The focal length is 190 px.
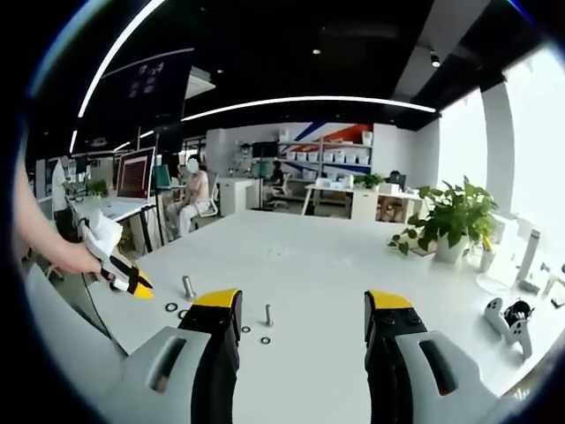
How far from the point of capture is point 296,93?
3.836 meters

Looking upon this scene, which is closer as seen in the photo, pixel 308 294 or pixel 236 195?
pixel 308 294

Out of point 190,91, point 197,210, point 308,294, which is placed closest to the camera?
point 308,294

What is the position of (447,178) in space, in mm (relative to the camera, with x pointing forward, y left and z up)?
(2867, -3009, 634)

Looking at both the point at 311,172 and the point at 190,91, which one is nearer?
the point at 190,91

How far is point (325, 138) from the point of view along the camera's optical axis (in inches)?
214.83

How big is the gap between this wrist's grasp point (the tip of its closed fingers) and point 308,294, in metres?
0.362

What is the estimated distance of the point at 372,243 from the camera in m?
0.795

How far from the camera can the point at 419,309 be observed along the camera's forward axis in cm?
35.3

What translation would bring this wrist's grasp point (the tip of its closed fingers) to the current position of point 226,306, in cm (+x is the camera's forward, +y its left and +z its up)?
(-4.5, 4.9, 0.5)

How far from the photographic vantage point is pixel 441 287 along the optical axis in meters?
0.423

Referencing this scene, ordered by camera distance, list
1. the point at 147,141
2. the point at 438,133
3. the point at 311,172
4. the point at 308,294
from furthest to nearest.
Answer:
the point at 311,172 > the point at 147,141 > the point at 438,133 > the point at 308,294

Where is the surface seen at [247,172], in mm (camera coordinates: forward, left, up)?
(4897, 1387, 1021)

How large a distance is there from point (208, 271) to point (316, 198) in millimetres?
4546

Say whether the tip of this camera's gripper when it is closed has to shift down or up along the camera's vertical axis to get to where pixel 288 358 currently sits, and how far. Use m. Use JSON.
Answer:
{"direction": "down", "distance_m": 0.209}

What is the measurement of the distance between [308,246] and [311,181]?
503.9 cm

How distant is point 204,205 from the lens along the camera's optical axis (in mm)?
2309

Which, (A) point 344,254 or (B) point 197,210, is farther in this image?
(B) point 197,210

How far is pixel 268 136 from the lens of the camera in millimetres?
5862

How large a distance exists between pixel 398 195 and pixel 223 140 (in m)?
6.029

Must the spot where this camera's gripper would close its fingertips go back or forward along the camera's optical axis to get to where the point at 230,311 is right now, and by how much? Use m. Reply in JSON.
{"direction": "back", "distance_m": 0.048}

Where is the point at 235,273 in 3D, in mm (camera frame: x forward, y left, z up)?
(524, 193, -193)

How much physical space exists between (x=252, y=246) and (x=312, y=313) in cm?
42.1

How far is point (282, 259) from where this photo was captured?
0.636 m

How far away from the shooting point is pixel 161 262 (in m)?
0.508

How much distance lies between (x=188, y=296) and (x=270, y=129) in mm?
6213

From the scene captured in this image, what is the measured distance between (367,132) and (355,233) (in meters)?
4.888
